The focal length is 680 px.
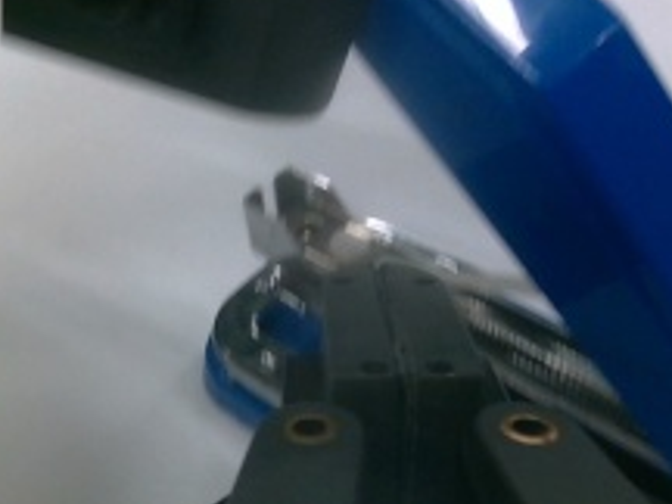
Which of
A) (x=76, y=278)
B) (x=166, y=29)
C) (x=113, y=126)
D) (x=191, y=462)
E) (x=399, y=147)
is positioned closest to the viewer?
(x=166, y=29)

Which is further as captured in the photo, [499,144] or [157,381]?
[157,381]

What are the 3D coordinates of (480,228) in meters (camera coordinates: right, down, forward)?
(0.039, -0.006, 0.185)

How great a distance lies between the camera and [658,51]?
0.25m

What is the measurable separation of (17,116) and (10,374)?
0.439ft

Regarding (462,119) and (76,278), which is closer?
(462,119)

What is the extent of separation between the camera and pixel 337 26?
3.15 inches

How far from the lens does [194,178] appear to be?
216 millimetres

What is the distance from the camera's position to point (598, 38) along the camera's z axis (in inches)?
3.36

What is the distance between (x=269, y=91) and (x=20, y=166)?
0.18 meters

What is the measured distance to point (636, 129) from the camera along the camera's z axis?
0.285 ft

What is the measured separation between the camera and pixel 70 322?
0.17m

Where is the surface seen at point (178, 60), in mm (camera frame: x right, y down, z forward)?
(-18, -22, 78)

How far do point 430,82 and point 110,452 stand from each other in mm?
105

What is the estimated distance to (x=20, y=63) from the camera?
29.3 centimetres

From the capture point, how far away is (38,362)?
0.16 m

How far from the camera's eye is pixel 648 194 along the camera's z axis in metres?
0.09

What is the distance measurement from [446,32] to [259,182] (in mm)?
133

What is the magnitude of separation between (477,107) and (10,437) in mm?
125

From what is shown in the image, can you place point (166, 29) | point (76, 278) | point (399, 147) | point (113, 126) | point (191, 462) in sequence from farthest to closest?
point (113, 126) → point (399, 147) → point (76, 278) → point (191, 462) → point (166, 29)

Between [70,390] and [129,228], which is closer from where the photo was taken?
[70,390]

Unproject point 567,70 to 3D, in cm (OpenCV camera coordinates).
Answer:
(2.8, -2.2, 8.3)
